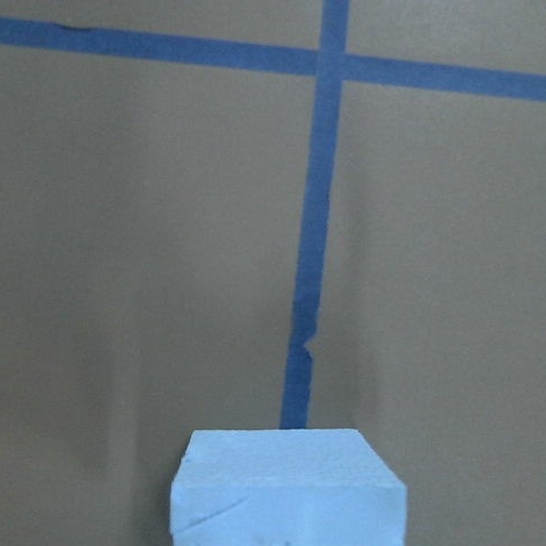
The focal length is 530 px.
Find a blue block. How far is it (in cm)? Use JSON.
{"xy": [248, 488], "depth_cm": 12.9}
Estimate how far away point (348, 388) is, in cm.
19.8
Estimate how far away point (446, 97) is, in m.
0.201
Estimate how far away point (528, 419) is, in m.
0.198
